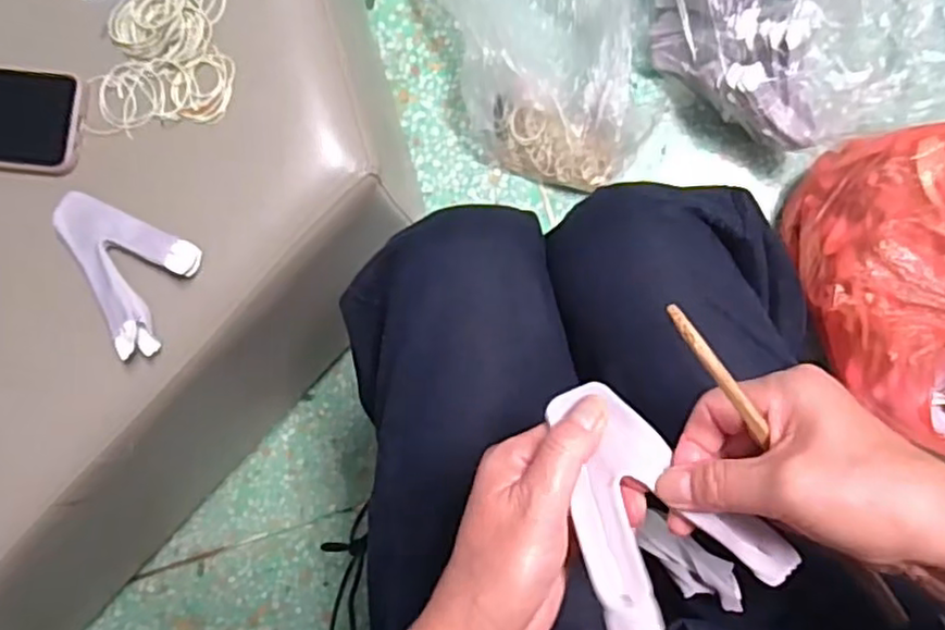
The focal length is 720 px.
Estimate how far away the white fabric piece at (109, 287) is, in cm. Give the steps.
Edge pixels: (54, 209), (194, 277)
Actual size: about 11.1 cm
Size in pixels = sqrt((194 - 54)^2 + (277 - 209)^2) = 156 px
Distance = focal length * actual size / size in pixels = 720 * 11.1 / 156 = 51.2 cm
